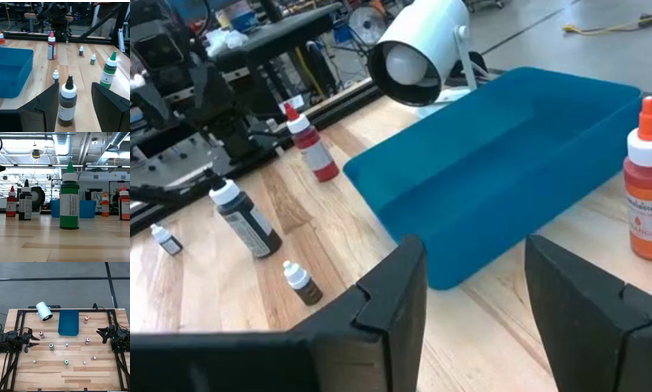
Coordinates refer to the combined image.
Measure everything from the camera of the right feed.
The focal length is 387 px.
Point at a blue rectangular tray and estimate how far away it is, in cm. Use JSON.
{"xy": [498, 170], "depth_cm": 43.5}
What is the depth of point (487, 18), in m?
4.371
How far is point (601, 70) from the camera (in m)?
2.449
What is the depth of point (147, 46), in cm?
46.9
